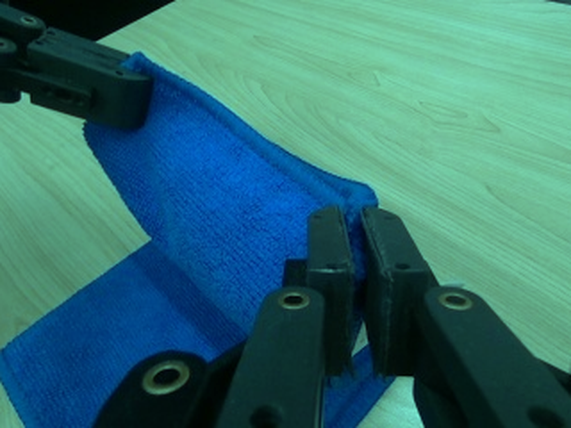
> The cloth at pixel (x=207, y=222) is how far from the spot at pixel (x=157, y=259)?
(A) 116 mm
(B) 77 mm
(A)
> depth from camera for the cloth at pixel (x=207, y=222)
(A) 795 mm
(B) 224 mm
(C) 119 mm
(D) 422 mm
(C)
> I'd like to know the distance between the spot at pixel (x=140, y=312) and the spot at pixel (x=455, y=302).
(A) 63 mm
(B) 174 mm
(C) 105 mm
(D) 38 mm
(B)
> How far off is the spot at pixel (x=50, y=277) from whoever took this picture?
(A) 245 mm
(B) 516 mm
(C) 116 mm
(A)
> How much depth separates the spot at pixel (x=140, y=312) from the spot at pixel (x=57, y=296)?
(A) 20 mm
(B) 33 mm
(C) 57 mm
(B)
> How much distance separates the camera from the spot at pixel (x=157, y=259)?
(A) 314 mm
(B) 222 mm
(B)
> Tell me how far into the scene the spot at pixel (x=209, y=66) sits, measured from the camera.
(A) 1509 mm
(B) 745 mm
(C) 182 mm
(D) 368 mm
(D)
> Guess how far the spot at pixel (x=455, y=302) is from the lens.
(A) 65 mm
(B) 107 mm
(A)
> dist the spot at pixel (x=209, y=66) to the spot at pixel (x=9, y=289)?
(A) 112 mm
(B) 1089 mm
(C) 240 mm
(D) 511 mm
(C)
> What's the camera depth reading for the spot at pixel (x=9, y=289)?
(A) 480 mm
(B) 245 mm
(B)
